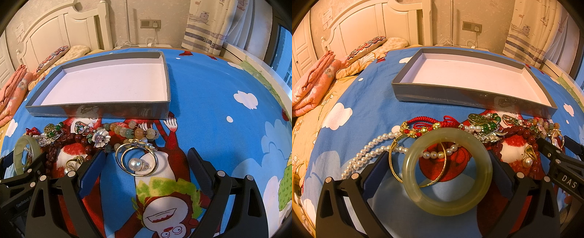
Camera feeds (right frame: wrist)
the patterned pillow located at <366, 48> camera depth (cm): 56.4
pixel <383, 189> camera depth (cm): 8.8
the empty grey tray located at <456, 95> camera depth (cm): 14.1
pixel <395, 78> camera depth (cm): 14.7
